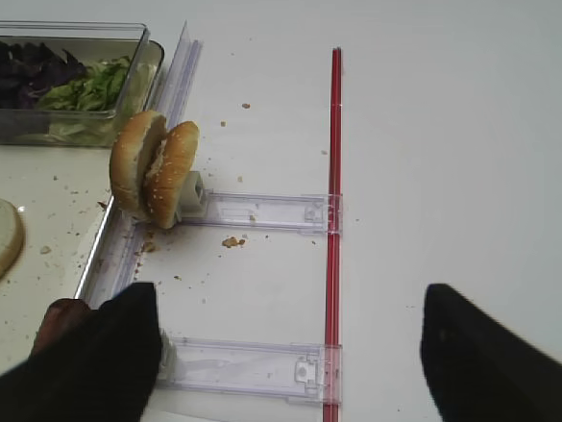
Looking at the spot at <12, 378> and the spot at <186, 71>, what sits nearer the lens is the spot at <12, 378>.
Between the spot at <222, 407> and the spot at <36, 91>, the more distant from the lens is the spot at <36, 91>.
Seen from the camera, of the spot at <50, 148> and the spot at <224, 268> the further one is the spot at <50, 148>.
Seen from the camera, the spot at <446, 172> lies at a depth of forty-three centimetres.
